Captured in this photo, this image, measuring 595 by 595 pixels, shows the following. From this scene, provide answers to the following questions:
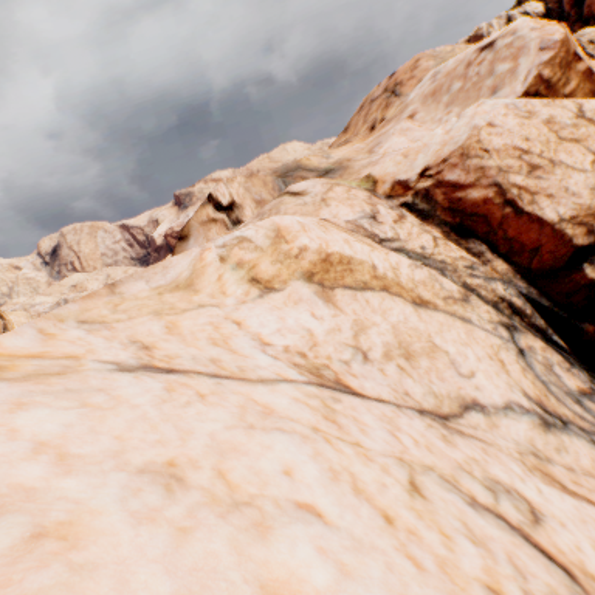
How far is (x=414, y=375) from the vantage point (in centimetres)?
801

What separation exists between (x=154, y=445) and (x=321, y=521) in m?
1.34

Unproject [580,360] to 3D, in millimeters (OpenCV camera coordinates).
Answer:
(6656, 1493, 13247)

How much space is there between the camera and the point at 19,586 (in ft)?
7.20

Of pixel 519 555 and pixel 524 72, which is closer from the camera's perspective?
pixel 519 555

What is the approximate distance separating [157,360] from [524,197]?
10483mm

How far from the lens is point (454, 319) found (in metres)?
10.5

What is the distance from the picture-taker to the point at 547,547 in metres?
5.04

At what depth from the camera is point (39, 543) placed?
2491mm

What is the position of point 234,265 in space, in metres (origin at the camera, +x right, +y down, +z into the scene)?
(-1.15, -0.56, 8.64)

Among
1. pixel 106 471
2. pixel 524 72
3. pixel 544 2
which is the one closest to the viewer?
pixel 106 471

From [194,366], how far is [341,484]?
2.28 meters

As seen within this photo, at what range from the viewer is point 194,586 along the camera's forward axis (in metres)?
2.50

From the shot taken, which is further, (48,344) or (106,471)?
(48,344)

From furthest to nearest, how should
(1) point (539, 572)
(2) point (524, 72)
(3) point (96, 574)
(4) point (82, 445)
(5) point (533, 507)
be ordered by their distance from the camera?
1. (2) point (524, 72)
2. (5) point (533, 507)
3. (1) point (539, 572)
4. (4) point (82, 445)
5. (3) point (96, 574)

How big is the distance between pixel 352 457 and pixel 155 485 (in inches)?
82.8

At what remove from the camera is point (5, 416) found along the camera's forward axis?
3.64 metres

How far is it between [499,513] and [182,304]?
482 cm

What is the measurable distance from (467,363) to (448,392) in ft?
4.01

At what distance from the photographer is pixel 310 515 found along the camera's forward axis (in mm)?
3572

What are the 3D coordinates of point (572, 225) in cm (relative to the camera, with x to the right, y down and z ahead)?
(615, -167, 1248)

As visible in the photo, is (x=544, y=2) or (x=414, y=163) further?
(x=544, y=2)

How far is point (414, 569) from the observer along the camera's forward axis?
3.62m
